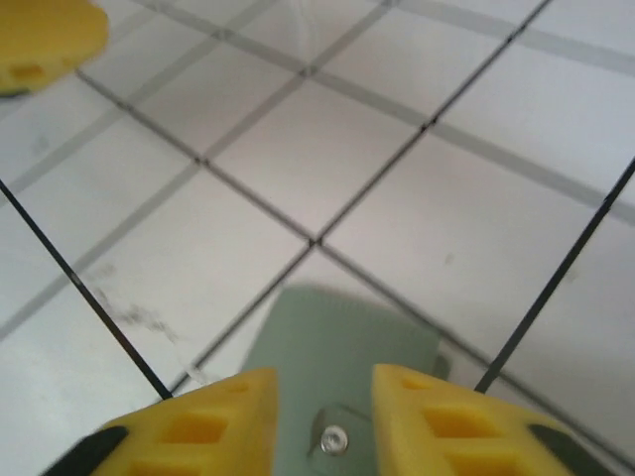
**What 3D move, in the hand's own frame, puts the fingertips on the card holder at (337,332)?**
Right 0.7 cm / down 4.0 cm / forward 6.8 cm

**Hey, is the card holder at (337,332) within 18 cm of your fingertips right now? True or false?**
True

